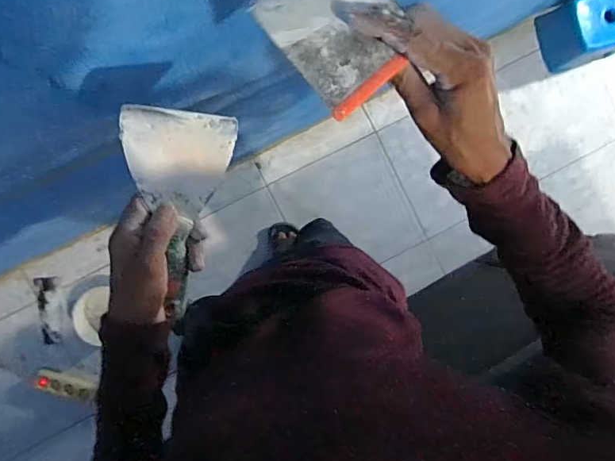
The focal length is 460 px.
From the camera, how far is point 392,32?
295mm

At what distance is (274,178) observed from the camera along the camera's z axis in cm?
148.9

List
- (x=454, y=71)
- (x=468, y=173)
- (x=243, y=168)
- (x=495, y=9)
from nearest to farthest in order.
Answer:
(x=454, y=71) < (x=468, y=173) < (x=495, y=9) < (x=243, y=168)

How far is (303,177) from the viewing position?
1.509 metres

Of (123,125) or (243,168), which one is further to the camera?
(243,168)

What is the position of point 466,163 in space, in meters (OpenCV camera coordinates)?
(0.117, -0.049, 0.335)

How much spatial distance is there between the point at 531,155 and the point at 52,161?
4.947 feet

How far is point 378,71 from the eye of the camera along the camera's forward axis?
0.319 m

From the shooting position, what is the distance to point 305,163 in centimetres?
151.4

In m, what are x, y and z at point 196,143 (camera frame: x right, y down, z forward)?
(-0.098, -0.077, 0.404)

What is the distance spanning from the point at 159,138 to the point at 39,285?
1.317m

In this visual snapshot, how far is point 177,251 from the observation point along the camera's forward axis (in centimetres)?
42.6

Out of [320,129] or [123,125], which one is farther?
[320,129]

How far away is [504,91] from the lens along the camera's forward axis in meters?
1.580

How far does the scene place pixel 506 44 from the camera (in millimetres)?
1512

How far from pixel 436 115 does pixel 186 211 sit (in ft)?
0.775

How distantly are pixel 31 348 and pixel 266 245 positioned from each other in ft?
2.726

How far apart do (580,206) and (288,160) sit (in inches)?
42.63

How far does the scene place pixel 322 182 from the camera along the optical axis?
153.4 cm

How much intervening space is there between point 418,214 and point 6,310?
136.6 centimetres

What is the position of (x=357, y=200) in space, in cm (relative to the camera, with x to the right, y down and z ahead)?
(17.2, -10.4, 157.5)

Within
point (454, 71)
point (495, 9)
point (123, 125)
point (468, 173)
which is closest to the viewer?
point (454, 71)

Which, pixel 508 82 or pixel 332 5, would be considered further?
pixel 508 82
